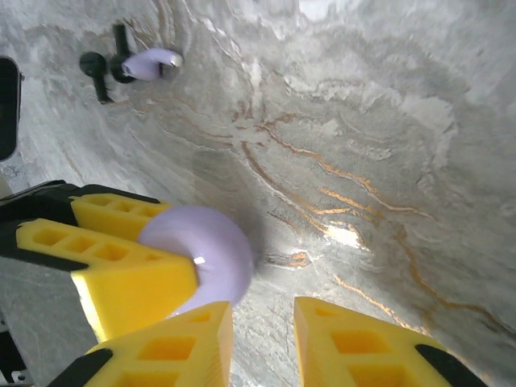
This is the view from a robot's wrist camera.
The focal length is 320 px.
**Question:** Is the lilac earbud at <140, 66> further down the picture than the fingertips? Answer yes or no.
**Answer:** no

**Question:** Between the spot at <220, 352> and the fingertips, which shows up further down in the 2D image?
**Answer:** the spot at <220, 352>

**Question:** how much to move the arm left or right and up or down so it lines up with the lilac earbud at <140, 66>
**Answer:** left: 5.6 cm; up: 6.3 cm

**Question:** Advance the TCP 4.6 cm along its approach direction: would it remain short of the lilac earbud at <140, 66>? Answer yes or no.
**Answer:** yes

